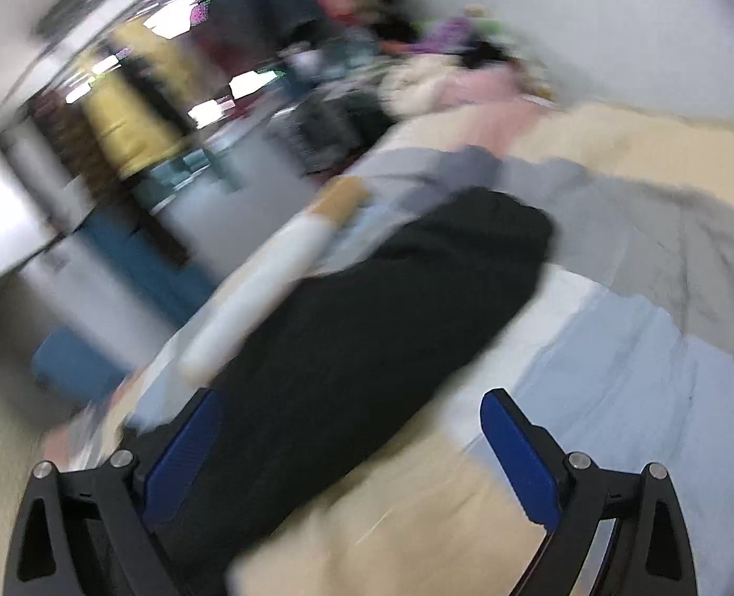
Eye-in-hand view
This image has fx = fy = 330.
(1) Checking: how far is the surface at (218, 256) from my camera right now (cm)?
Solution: 205.3 centimetres
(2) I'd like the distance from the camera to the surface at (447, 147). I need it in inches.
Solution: 19.3 inches
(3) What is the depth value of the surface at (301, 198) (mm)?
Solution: 2151 millimetres
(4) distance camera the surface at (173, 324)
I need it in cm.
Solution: 194.0 centimetres
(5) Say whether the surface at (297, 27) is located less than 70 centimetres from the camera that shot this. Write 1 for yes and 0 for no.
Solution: 0
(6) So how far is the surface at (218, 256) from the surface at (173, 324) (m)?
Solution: 0.573 metres
